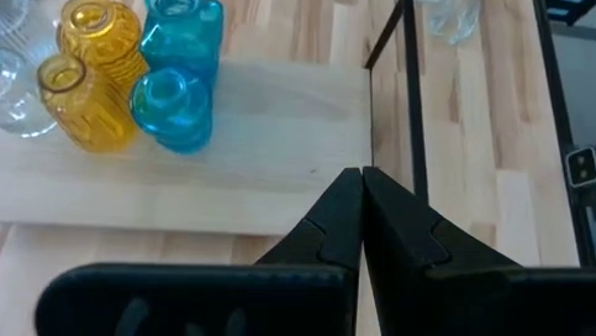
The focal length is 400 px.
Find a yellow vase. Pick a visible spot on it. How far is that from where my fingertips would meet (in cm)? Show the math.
Where the fingertips would meet: at (365, 187), depth ≈ 11.0 cm
Yellow vase: at (85, 103), depth ≈ 32.8 cm
Ahead = object depth - fingertip depth = 32.8 - 11.0 = 21.8 cm
Right of the fingertips ≈ -21.1 cm
Down from the fingertips ≈ -3.1 cm
Straight-line distance = √(ahead² + right² + down²) = √(21.8² + (-21.1)² + (-3.1)²) = 30.5 cm
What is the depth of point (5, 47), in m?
0.344
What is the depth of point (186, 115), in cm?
34.1
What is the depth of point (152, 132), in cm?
34.6
